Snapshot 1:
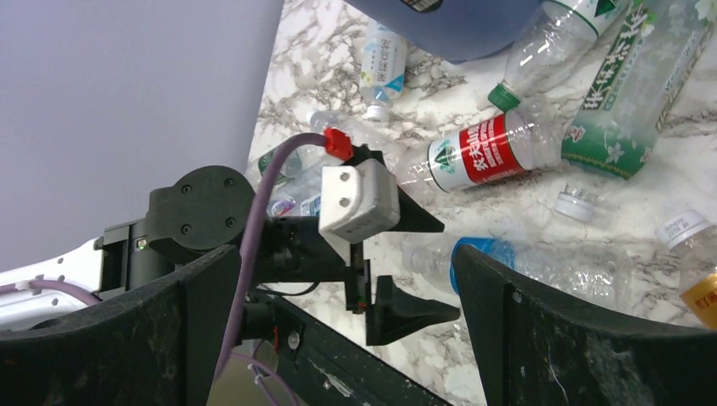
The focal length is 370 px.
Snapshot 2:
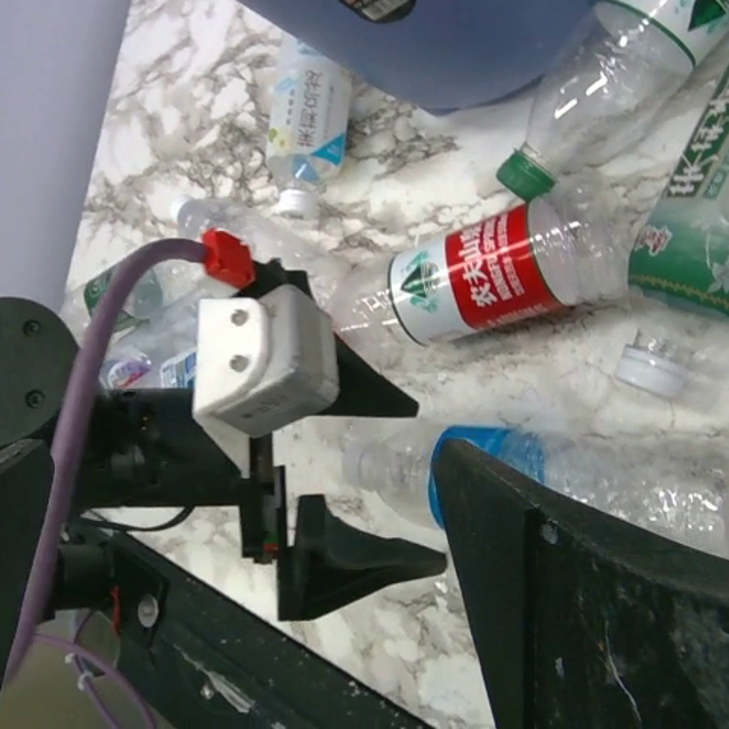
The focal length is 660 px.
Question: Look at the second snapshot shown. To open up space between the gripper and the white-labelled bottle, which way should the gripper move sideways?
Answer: left

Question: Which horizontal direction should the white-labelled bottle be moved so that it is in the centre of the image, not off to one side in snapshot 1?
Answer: left

